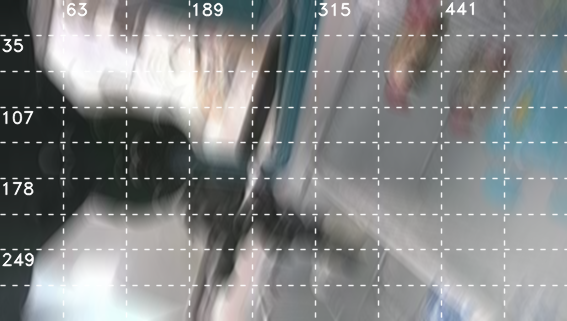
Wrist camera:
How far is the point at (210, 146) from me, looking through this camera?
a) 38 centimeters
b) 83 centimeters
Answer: b) 83 centimeters
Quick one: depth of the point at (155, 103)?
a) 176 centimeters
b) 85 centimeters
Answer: b) 85 centimeters
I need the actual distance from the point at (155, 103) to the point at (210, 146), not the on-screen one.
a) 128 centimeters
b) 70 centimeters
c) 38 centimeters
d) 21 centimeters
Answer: d) 21 centimeters
